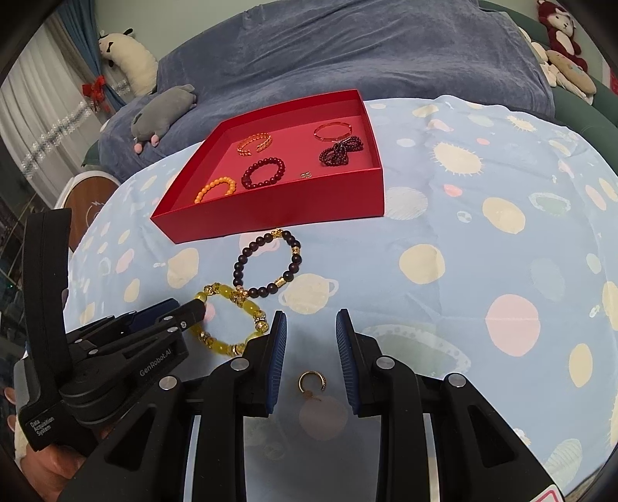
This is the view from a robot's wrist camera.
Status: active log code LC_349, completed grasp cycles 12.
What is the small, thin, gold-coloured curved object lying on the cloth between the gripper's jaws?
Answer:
It is a small gold-coloured ring or hoop with an opening in it.
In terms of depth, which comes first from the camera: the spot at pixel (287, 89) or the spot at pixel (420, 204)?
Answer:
spot at pixel (420, 204)
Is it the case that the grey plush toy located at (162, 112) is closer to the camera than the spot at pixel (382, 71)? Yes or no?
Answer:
No
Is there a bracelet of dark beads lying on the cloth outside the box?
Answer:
Yes, there is.
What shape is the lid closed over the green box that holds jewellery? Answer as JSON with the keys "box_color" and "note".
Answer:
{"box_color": "red", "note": "The box holding jewellery is red, not green, and it is open with no lid over it."}
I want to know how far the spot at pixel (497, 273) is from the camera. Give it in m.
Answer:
0.139
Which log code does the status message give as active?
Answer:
The active log code is LC_349.
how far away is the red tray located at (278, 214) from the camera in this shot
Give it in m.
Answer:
0.207
